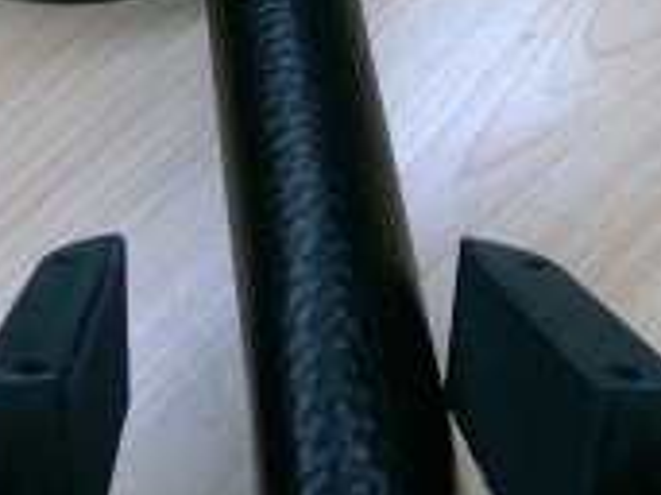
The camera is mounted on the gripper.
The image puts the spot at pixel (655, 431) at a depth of 3.0 in.
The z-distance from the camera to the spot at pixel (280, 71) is 4.6 in.
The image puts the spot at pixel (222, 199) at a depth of 8.1 in.
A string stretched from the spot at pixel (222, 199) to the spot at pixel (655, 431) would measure 5.6 in.
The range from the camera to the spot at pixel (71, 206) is 8.2 in.
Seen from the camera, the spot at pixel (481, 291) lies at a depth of 3.9 in.
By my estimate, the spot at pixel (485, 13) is 9.0 in from the camera.
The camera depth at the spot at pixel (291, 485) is 3.4 in.
